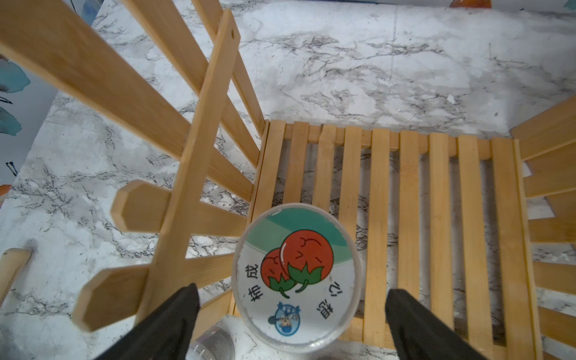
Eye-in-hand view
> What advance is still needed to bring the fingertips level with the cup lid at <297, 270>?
3.0 cm or so.
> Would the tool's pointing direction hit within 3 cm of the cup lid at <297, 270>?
Yes
